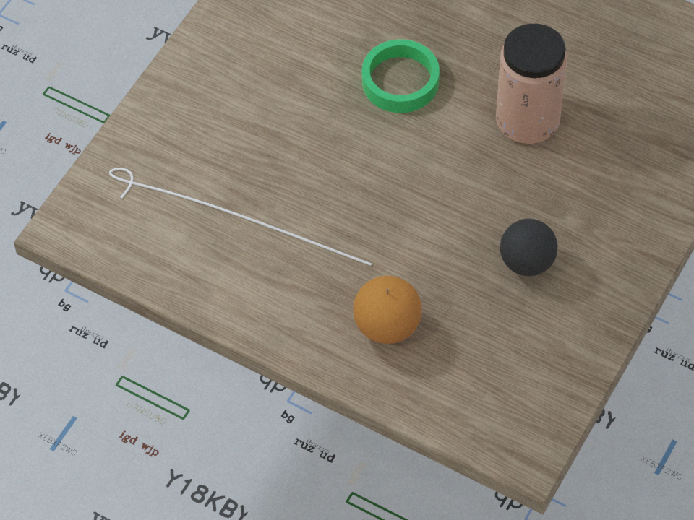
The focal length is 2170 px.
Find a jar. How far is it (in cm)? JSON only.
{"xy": [530, 83], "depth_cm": 250.9}
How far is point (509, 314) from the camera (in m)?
2.492
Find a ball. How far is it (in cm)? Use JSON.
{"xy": [528, 247], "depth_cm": 246.7}
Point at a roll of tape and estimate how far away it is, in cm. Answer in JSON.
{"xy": [405, 52], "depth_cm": 268.1}
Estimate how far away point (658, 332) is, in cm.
327.0
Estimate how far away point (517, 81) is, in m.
2.514
